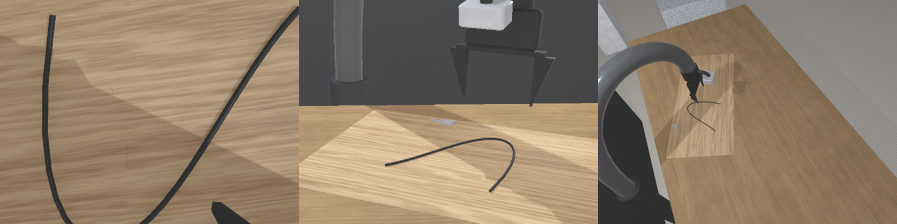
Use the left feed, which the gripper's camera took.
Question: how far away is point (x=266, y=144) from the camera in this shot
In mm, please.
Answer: 229mm

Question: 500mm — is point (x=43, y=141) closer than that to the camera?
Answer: Yes

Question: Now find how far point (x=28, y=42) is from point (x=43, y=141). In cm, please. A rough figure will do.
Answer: 6cm

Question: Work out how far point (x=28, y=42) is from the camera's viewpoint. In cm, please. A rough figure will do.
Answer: 18cm

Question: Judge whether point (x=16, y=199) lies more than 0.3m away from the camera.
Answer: No

